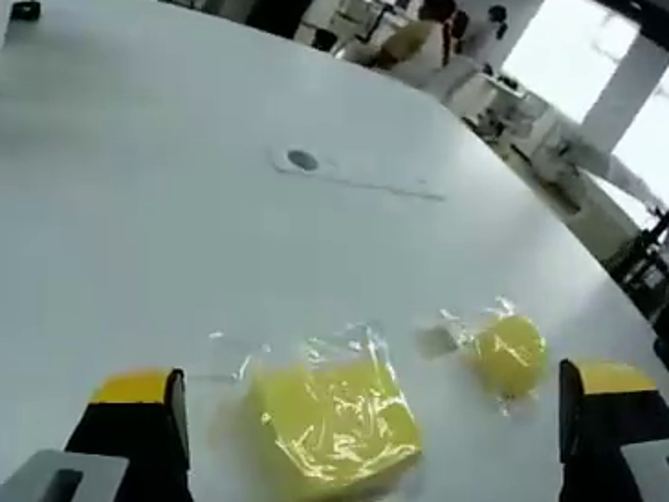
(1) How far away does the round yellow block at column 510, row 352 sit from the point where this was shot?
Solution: Estimated at 31.6 centimeters.
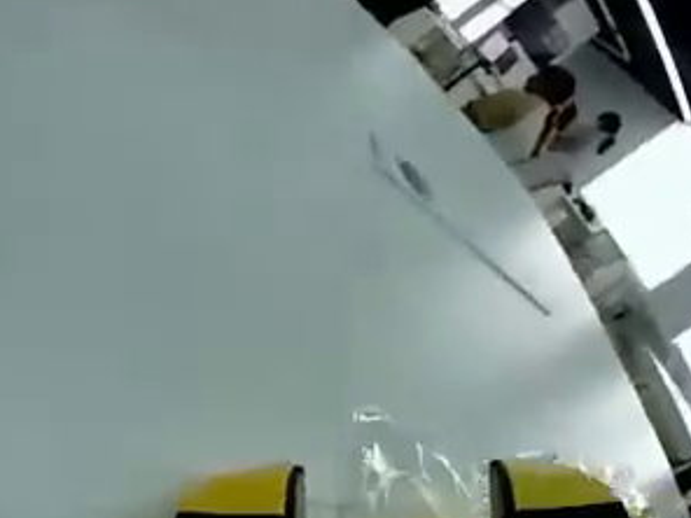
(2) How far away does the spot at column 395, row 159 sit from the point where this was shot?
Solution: Estimated at 39.5 centimeters.
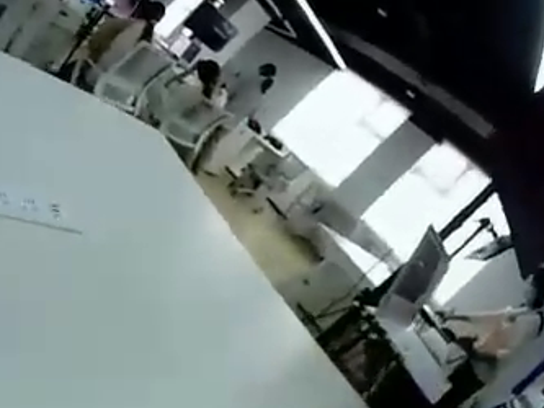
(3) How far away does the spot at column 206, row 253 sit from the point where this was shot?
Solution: Estimated at 64.3 centimeters.
